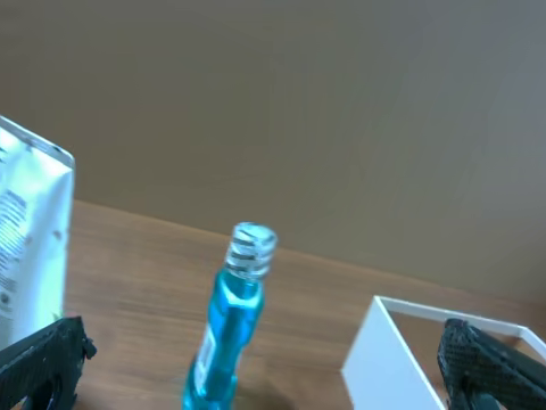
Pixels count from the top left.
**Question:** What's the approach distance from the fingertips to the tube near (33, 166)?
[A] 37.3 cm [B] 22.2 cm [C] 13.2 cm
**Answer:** C

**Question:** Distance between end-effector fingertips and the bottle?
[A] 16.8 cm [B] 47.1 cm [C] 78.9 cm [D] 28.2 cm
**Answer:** A

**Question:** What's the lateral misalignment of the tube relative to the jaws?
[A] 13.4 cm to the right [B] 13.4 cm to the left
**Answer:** B

